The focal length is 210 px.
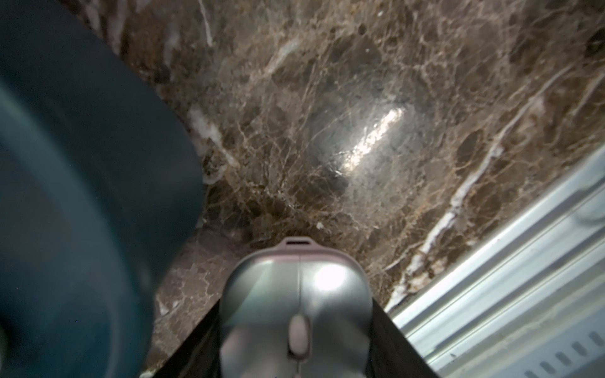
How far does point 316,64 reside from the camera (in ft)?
0.268

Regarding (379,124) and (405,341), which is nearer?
(405,341)

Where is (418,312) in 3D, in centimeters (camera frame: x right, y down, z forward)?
(7.4, 7.0, 12.7)

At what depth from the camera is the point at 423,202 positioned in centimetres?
10.4

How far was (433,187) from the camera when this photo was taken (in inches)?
3.99

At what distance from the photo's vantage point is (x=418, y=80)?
0.280ft

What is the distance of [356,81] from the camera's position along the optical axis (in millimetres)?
85

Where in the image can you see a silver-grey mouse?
(296,294)

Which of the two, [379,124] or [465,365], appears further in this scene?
[465,365]

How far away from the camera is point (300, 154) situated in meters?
0.094

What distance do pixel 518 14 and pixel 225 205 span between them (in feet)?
0.447

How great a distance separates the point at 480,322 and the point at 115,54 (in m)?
0.226

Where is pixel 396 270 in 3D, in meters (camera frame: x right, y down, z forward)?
(0.056, 0.043, 0.117)

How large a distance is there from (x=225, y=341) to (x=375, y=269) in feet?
0.271

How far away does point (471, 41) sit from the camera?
8.1 centimetres

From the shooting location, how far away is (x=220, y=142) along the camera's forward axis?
3.55 inches

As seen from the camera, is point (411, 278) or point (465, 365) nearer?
point (411, 278)

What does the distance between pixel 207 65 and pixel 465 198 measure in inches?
5.06
